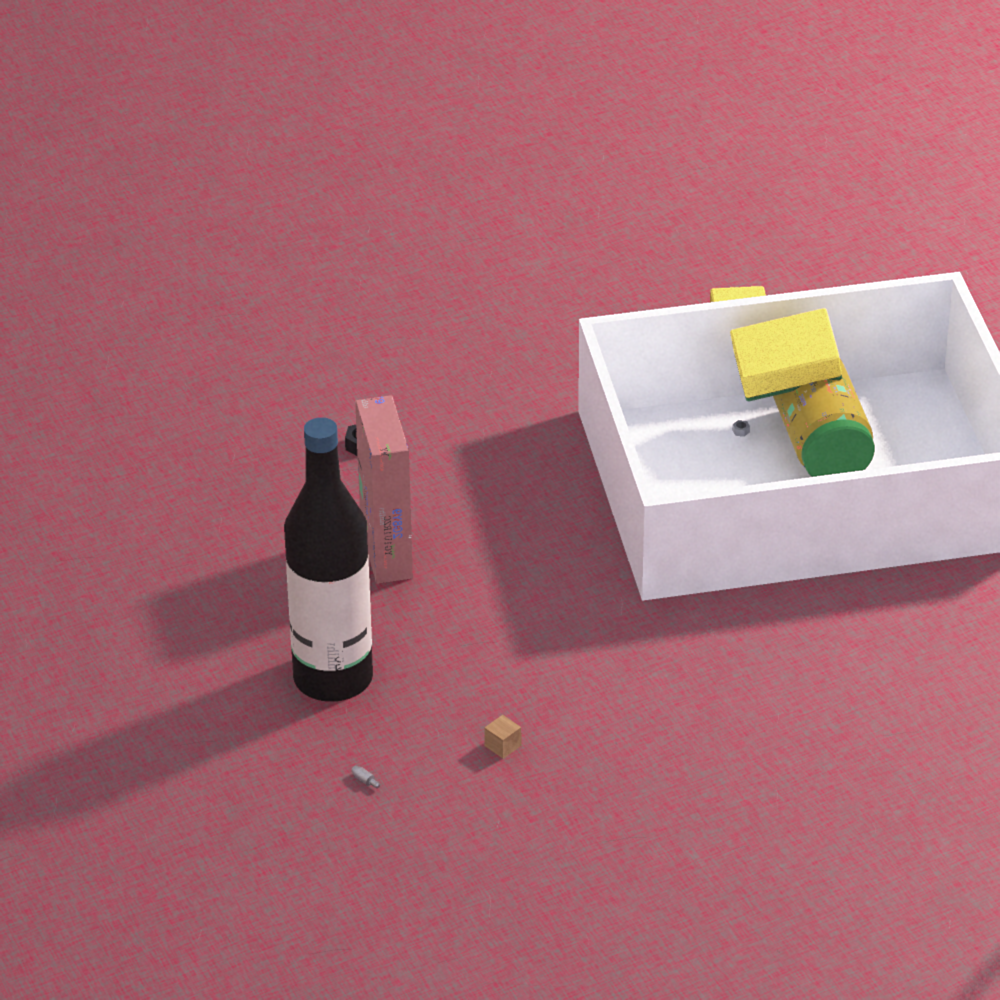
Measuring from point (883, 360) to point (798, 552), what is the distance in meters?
0.34

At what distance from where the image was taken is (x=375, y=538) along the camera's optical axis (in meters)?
3.43

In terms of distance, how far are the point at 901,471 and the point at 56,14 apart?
4.507 feet

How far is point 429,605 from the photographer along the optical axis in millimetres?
3448

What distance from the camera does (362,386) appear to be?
12.176 feet

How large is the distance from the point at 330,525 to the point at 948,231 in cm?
100.3

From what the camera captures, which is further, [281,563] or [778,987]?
[281,563]

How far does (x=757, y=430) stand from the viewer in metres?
3.65

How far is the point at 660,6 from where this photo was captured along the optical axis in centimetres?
427.1

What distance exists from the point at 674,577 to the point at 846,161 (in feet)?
2.53

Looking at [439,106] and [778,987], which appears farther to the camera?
[439,106]

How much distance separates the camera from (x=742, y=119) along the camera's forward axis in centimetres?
408.5

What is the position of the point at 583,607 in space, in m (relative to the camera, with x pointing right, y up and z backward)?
(0.081, -0.104, -3.444)

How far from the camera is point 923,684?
3357mm

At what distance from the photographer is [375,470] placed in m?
3.38

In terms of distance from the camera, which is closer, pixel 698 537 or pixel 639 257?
pixel 698 537

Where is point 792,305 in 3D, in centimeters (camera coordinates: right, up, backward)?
(29.9, 19.9, -362.8)
